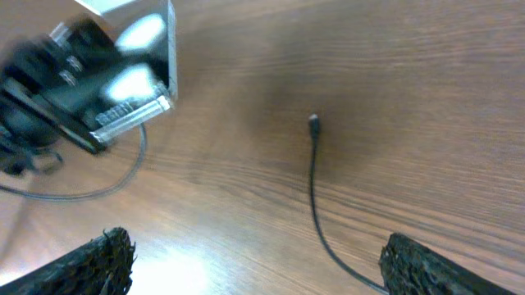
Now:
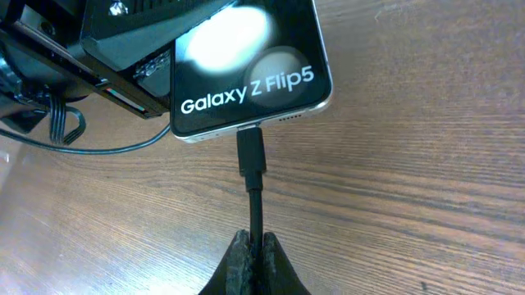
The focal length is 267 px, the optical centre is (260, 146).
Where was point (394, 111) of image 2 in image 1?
[392, 150]
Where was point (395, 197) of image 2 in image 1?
[385, 215]
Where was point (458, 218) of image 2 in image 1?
[425, 234]
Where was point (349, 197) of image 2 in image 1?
[353, 211]
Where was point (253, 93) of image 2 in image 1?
moved
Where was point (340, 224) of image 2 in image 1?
[344, 230]
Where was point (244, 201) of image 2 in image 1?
[271, 204]
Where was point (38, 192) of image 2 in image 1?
[78, 173]
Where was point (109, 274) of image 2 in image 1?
[154, 249]
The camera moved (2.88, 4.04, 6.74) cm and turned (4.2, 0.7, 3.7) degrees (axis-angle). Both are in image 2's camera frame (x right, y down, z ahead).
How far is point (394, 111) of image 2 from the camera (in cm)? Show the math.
In image 1: (392, 150)
Lens distortion: small
Without the rotation = (392, 150) rotated by (-4.2, -0.7, -3.7) degrees = (389, 161)
Shift in y = 161 − 111 = 50 px
Pixels from centre = 161 − 146 = 15 px
Depth = (focal length × move down − pixels from centre × move ahead) / shift = (267 × 4.04 − 15 × 6.74) / 50 = (1078.68 − 101.1) / 50 = 977.58 / 50 = 19.6 cm
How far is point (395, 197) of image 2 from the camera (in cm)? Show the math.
In image 1: (385, 215)
Lens distortion: small
Without the rotation = (385, 215) rotated by (-4.2, -0.7, -3.7) degrees = (388, 228)
Shift in y = 228 − 197 = 31 px
Pixels from centre = 228 − 146 = 82 px
Depth = (focal length × move down − pixels from centre × move ahead) / shift = (267 × 4.04 − 82 × 6.74) / 31 = (1078.68 − 552.68) / 31 = 526 / 31 = 17.0 cm
